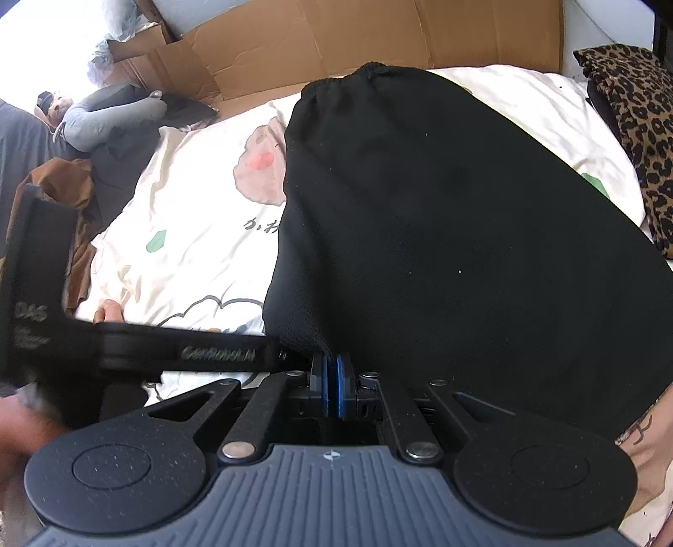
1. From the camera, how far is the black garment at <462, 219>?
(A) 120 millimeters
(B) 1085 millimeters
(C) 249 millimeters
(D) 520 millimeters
(C)
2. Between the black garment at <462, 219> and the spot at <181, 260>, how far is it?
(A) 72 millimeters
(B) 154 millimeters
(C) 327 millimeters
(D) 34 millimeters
(C)
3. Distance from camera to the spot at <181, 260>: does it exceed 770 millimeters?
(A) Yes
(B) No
(B)
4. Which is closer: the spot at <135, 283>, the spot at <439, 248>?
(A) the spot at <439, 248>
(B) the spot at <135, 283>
(A)
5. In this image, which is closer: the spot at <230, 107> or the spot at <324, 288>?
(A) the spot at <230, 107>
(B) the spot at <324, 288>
(B)
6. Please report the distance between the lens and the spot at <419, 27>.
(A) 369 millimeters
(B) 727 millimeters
(A)
